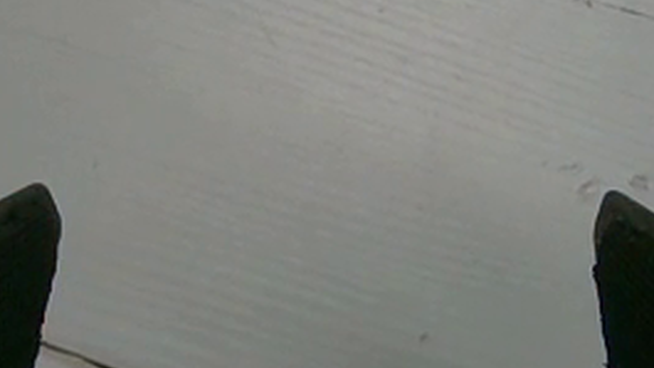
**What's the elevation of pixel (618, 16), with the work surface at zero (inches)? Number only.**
0.0

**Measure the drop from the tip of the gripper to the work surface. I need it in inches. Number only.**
5.9

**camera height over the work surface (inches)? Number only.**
11.8

